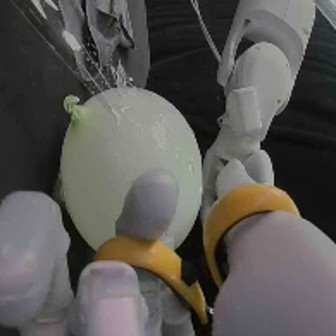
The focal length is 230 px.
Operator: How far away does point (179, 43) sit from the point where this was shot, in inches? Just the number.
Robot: 59.8
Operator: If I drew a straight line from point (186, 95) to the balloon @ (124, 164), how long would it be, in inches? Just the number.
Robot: 41.8
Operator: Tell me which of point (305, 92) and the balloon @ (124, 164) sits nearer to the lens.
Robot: balloon @ (124, 164)
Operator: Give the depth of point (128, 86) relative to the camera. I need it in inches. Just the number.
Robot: 9.1
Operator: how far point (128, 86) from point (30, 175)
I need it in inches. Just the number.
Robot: 4.5
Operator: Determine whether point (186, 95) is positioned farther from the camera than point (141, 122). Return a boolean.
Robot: True
